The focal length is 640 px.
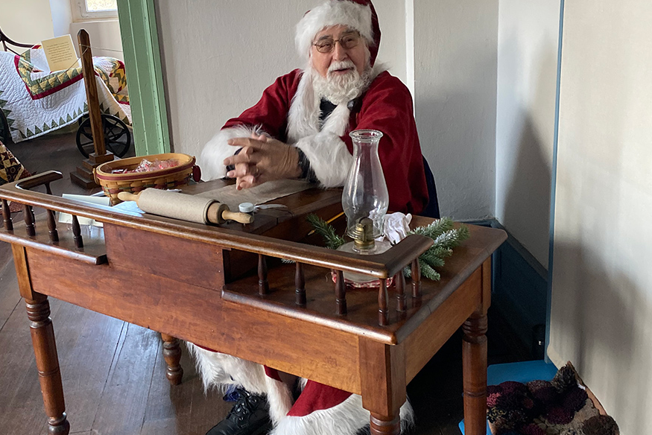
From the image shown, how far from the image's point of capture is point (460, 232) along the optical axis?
1.34 metres

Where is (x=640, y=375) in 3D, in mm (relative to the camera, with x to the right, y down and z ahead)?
(701, 353, 1424)

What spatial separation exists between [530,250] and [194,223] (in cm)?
141

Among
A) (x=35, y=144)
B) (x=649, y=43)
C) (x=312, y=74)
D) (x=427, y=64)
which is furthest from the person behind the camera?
(x=35, y=144)

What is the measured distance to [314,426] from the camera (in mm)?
1623

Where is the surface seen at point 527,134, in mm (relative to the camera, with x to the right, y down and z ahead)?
(688, -283, 2189)

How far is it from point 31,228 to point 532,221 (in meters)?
1.58

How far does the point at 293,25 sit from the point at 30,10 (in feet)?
21.2

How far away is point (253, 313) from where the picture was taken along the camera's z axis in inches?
48.3

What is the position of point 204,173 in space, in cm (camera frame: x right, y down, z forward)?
(-44, -16, 232)

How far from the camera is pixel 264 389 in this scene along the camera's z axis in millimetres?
1912

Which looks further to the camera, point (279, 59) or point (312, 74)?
point (279, 59)

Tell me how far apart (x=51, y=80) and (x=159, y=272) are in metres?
5.30

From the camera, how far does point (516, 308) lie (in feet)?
7.85

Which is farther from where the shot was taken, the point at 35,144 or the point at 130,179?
the point at 35,144

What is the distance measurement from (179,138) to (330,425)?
4.91 feet

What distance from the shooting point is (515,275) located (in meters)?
2.38

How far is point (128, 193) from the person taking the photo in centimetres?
144

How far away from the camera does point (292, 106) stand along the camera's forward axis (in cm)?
207

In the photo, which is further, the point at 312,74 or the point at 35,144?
the point at 35,144

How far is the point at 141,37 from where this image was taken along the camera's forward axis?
2.56 m

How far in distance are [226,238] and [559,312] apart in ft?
3.64

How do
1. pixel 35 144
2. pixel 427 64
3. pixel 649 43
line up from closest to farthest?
pixel 649 43, pixel 427 64, pixel 35 144
